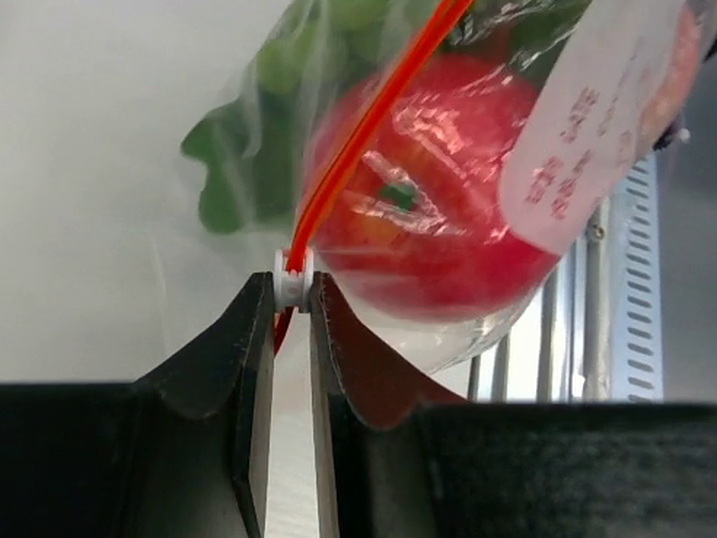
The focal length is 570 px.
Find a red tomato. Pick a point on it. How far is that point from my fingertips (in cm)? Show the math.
Where the fingertips would meet: pixel (290, 288), depth ≈ 14.9 cm
Red tomato: pixel (417, 236), depth ≈ 13.6 cm
Forward = object depth - fingertip depth = 13.6 - 14.9 = -1.3 cm
Right of the fingertips ≈ 3.0 cm
Down from the fingertips ≈ -1.4 cm
Distance = √(forward² + right² + down²) = √((-1.3)² + 3.0² + (-1.4)²) = 3.6 cm
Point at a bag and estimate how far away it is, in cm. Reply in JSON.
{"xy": [566, 69], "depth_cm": 12.6}
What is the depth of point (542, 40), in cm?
13.4
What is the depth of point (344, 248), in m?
0.14
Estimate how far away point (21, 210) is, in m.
0.32
